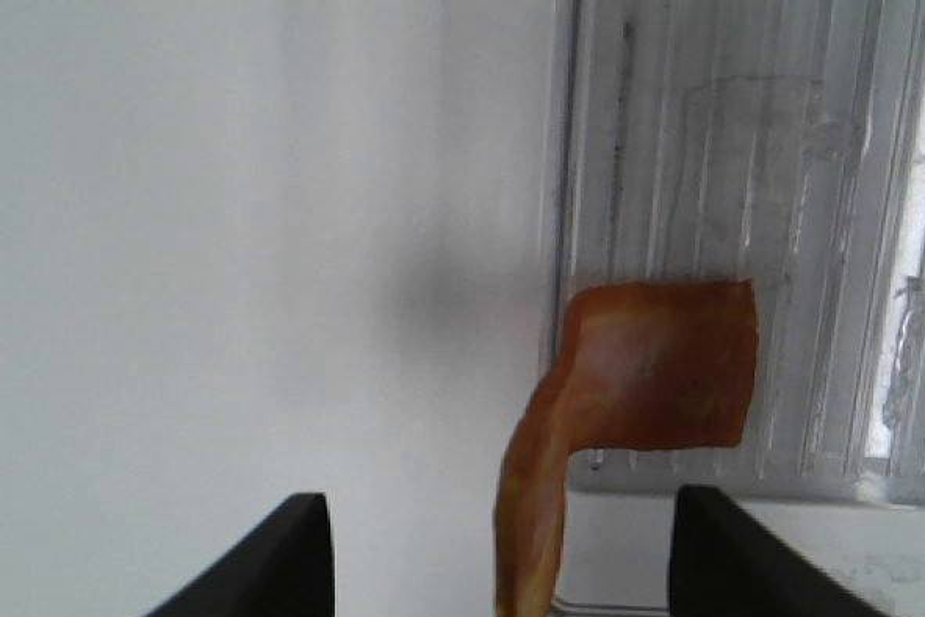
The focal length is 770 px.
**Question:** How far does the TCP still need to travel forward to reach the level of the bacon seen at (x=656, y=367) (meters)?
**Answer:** 0.076

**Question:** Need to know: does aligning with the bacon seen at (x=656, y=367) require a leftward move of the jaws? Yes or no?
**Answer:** no

